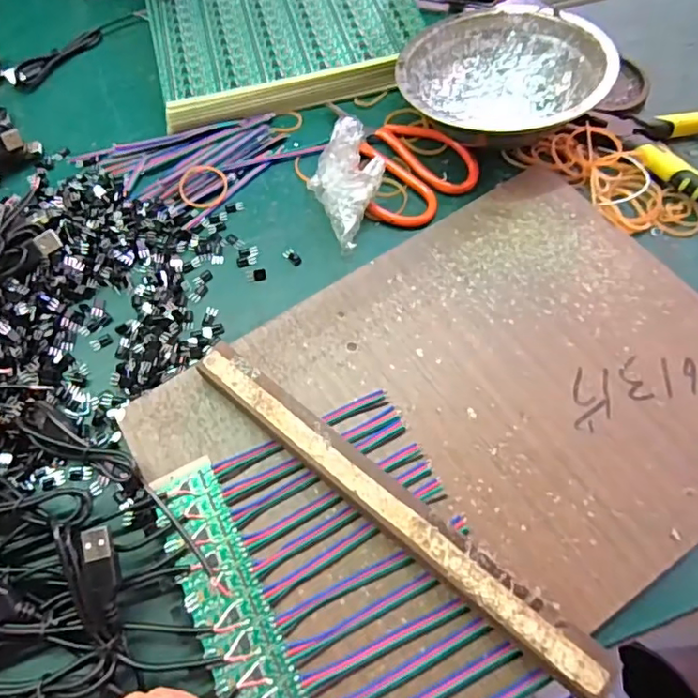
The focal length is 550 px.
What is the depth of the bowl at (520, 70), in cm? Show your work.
Opposite edges: (400, 93), (617, 49)
Actual size ≈ 14.9 cm
Size in the image = √((617 − 400)² + (93 − 49)²) = 221 px
Depth = focal length × actual size ÷ size in the image = 550 × 14.9 ÷ 221 = 37.1 cm
